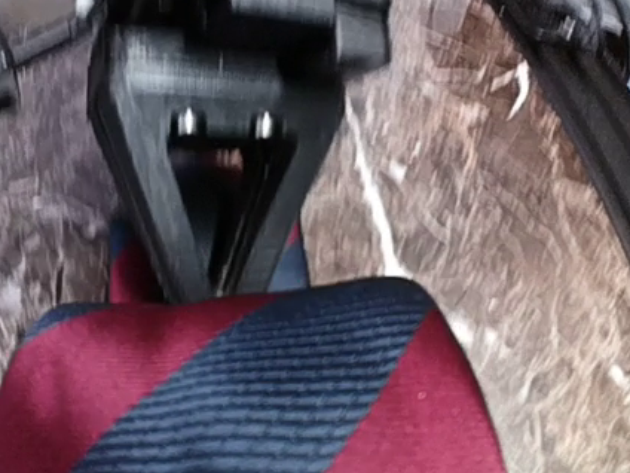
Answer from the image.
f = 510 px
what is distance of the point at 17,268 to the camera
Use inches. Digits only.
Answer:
6.2
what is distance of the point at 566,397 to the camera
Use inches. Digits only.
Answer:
6.3
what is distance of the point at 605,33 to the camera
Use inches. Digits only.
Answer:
12.9
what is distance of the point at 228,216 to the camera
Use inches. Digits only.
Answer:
5.8
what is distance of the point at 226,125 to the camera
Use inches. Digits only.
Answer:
5.0
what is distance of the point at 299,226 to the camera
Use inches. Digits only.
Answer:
7.0
